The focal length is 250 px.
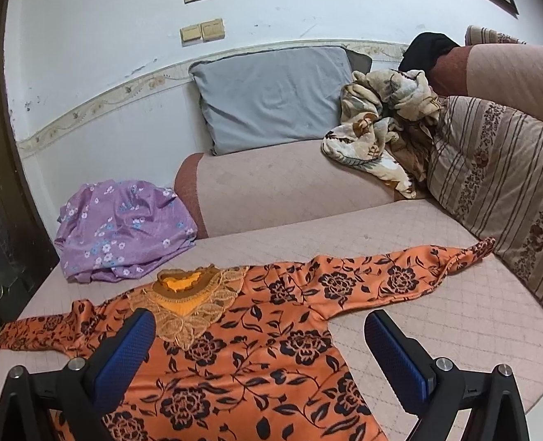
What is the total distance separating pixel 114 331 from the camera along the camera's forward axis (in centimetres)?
40.3

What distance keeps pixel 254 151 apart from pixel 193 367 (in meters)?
0.674

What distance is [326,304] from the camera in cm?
40.8

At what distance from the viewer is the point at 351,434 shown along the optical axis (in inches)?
7.97

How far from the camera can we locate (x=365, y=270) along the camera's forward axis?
1.606 ft

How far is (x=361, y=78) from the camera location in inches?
30.56

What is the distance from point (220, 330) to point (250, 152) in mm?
585

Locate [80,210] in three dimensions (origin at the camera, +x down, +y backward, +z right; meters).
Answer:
(-0.052, -0.782, -0.746)

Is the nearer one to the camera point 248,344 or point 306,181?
point 248,344

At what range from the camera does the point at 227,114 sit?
0.802 meters

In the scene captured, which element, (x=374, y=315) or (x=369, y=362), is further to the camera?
(x=369, y=362)

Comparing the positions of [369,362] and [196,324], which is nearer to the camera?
[369,362]

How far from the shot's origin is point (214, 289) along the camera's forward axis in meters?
0.492

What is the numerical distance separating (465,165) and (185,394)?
2.712 feet

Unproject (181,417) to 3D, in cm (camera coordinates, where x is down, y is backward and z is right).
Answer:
(26.0, -24.2, -11.6)

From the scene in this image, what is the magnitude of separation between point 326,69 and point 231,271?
76.6 cm

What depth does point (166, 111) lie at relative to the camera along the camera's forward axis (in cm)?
87.9

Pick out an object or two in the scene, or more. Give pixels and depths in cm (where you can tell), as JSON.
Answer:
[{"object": "striped cushion", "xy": [500, 200]}, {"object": "sofa seat", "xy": [435, 319], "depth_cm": 33.9}, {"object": "orange flowered blouse", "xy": [254, 356], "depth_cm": 33.8}, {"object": "grey pillow", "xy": [274, 98], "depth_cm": 80.3}, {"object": "beige patterned cloth", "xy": [381, 126], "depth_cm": 72.5}]
